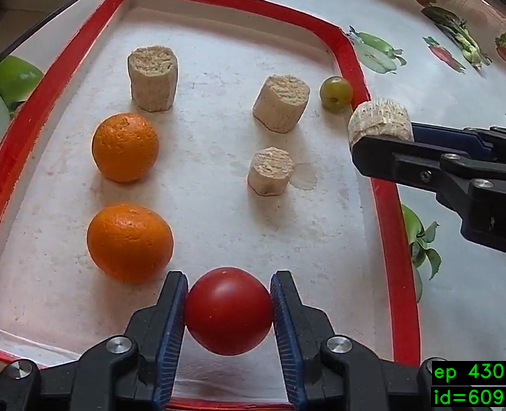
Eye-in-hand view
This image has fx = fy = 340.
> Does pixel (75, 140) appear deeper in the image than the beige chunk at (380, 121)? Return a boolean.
true
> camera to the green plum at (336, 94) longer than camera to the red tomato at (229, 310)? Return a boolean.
true
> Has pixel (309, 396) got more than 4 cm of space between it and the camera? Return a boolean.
true
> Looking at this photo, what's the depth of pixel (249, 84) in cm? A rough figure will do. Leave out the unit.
24
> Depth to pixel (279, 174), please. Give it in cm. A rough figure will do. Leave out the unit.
18
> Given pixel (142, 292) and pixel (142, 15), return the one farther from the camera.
pixel (142, 15)
